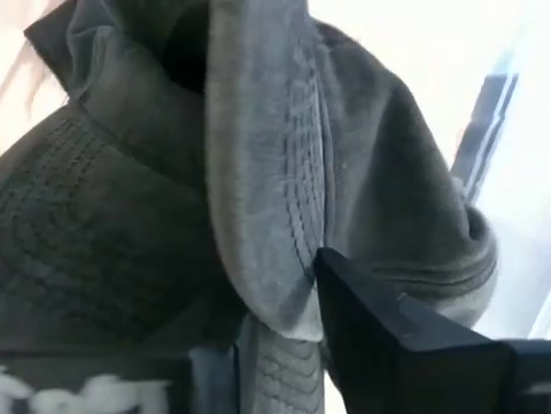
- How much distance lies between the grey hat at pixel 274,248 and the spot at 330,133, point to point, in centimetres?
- 4.7 cm
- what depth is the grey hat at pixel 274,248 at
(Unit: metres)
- 0.092 m
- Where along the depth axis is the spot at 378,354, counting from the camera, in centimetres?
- 6.6 cm
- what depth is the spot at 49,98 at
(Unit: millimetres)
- 188 mm
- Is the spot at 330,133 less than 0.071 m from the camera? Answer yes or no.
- no
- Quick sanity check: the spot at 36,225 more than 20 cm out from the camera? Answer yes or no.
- no
